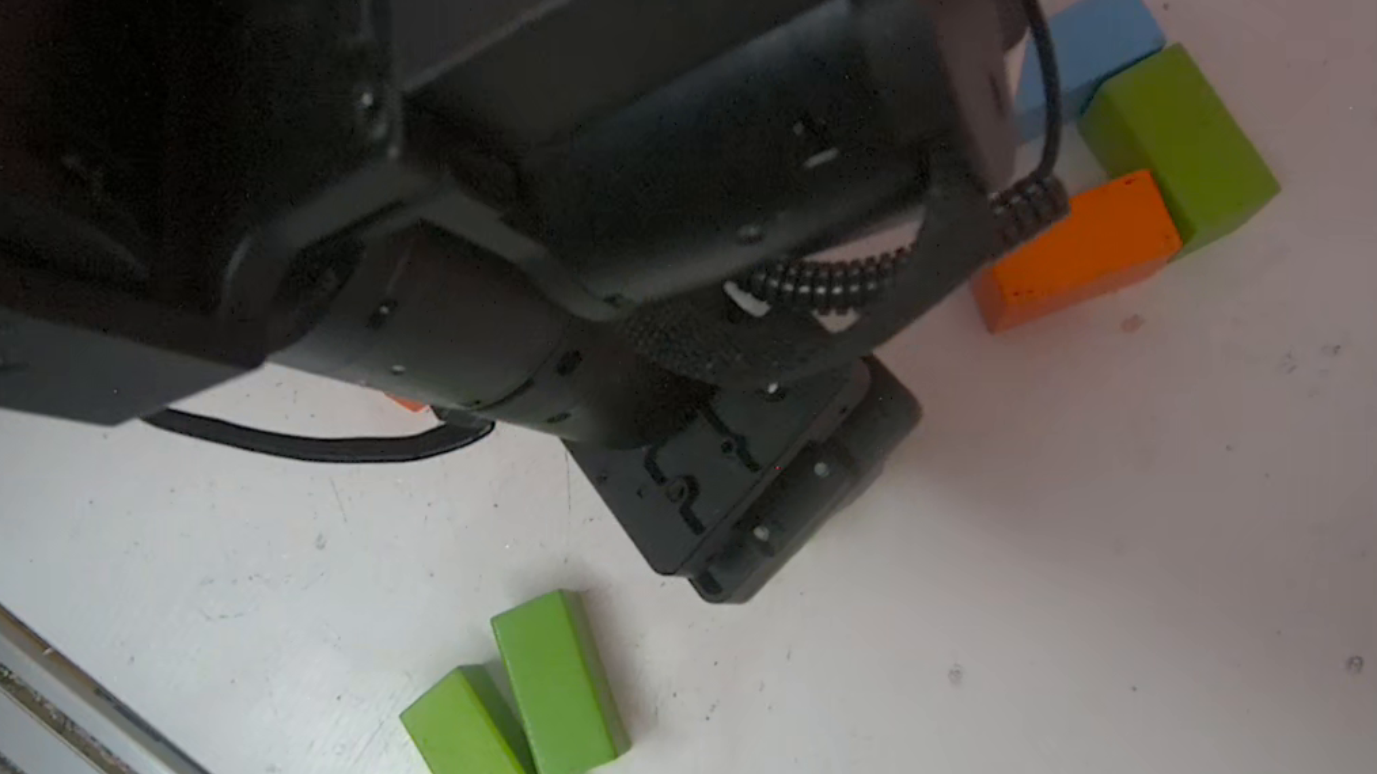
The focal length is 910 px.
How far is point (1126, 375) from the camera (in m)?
0.34
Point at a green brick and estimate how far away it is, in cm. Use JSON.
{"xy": [1154, 121], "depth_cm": 32.5}
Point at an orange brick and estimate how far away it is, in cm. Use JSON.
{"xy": [1110, 246], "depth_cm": 32.1}
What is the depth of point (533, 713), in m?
0.33
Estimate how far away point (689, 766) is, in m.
0.35
